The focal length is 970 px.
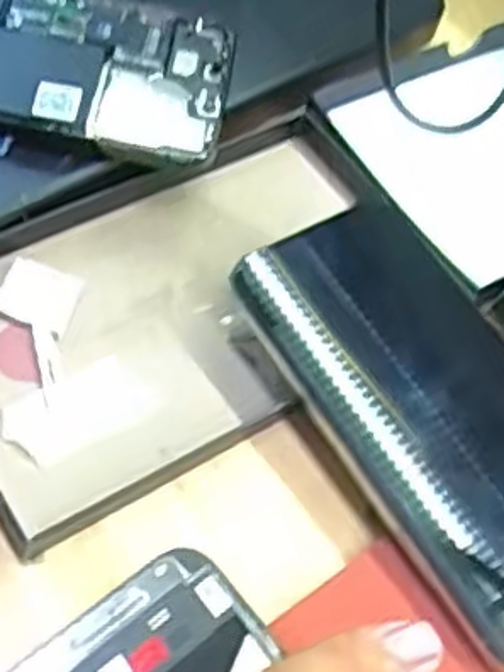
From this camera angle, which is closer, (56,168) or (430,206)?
(56,168)

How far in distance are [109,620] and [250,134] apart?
18.2cm

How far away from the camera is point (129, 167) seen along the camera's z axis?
339 mm

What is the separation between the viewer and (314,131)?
0.380m

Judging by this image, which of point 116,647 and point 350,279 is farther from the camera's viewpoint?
point 350,279

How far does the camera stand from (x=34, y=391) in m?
0.306

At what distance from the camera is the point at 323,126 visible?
38.2 centimetres

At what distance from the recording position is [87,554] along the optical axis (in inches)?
11.49

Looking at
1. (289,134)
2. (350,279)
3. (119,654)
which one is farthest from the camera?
(289,134)

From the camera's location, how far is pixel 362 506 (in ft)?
1.015

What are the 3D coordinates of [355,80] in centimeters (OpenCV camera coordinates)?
(4.1, -10.0, 37.9)

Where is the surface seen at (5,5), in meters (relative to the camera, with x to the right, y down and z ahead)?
(-0.094, -0.126, 0.354)

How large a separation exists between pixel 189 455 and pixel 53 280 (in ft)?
0.254

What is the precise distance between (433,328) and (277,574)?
90 mm

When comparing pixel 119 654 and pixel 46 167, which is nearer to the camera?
pixel 119 654

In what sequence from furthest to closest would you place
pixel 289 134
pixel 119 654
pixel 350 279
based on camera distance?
pixel 289 134 > pixel 350 279 > pixel 119 654

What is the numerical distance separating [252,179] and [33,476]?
0.457ft

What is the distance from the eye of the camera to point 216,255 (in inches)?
13.65

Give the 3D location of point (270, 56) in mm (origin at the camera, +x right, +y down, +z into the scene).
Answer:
(8, -109, 372)

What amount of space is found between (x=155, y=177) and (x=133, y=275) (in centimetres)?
4.0

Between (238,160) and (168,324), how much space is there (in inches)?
3.00

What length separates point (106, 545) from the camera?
29.4 cm

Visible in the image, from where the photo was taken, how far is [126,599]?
0.275 metres
